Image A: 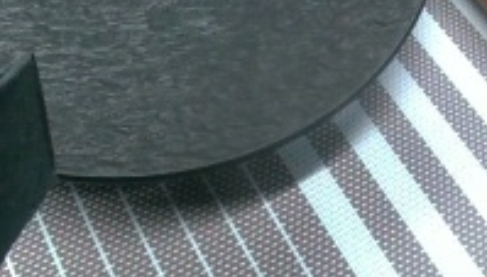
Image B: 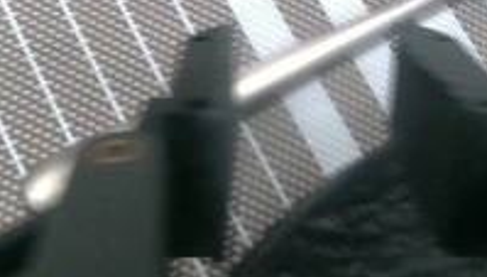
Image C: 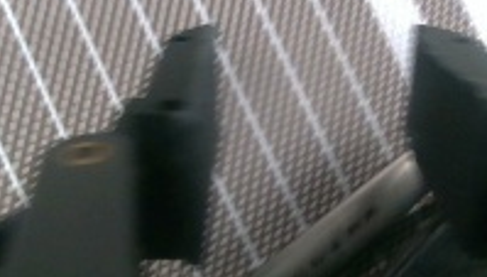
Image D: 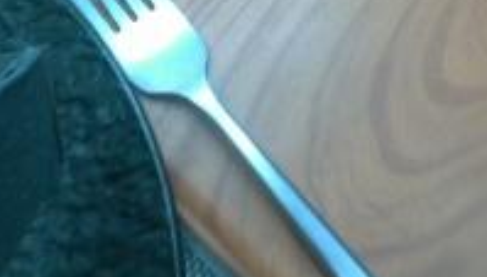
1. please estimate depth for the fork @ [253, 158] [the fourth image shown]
14.3 centimetres
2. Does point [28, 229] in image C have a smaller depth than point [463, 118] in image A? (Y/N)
Y
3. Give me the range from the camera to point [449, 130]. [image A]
17.6 centimetres
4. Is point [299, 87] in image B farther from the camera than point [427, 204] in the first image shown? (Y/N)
N
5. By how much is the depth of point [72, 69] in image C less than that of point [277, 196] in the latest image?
2.3 centimetres
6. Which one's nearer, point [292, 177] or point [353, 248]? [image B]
point [353, 248]
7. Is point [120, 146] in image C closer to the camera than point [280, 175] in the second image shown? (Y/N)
Y
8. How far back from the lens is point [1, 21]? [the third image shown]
11.7 centimetres
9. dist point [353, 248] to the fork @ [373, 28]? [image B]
6.2 centimetres
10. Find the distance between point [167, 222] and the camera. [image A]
16.8 centimetres
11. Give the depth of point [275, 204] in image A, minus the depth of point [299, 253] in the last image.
3.0 centimetres
